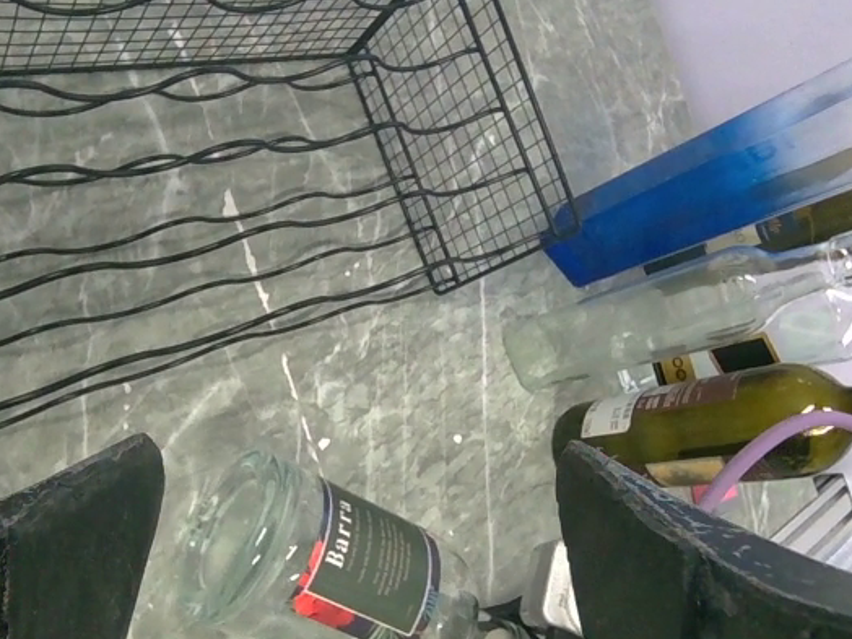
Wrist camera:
<question>If you stood opposite the camera facing the lens, which side is the rack at <44, 156> on, right or left?</question>
<answer>right</answer>
<question>Pushing the rack at <44, 156> from its right side in the image, would it travel toward the edge or the middle of the photo?</question>
<answer>the edge</answer>
